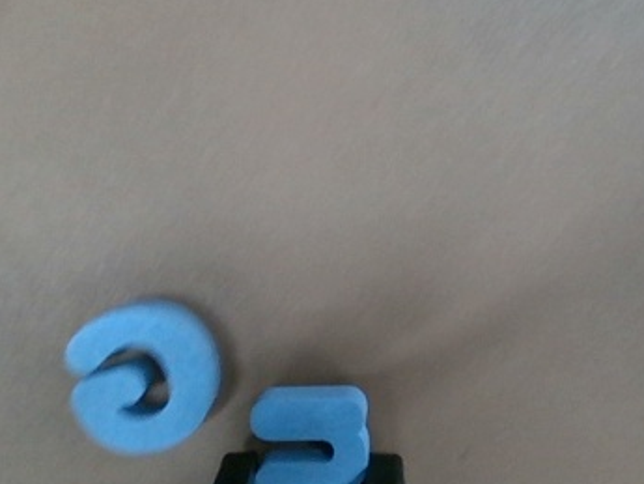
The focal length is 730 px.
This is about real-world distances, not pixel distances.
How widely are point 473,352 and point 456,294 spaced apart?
1.3 centimetres

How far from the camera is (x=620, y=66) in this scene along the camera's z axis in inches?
5.58

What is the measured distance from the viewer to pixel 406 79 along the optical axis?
0.481ft

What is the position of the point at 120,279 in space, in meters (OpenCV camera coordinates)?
(-0.043, 0.008, 0.159)

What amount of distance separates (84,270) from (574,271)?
10.4 centimetres

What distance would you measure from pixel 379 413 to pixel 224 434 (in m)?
0.035

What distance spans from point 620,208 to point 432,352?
0.049 metres

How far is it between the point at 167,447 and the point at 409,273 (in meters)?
0.067

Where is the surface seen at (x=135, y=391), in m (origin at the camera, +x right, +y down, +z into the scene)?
(-0.039, 0.031, 0.155)

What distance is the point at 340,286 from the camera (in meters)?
0.154

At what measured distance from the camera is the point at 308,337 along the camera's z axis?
0.156m

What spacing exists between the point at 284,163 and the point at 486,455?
0.250 ft

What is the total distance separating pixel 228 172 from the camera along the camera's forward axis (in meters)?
0.153

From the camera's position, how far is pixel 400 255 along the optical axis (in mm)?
152

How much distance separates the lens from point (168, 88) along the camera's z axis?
152 millimetres

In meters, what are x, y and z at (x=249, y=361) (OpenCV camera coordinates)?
(-0.016, 0.026, 0.158)

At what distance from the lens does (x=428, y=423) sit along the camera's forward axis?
15.6 cm

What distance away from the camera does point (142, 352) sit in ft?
0.528
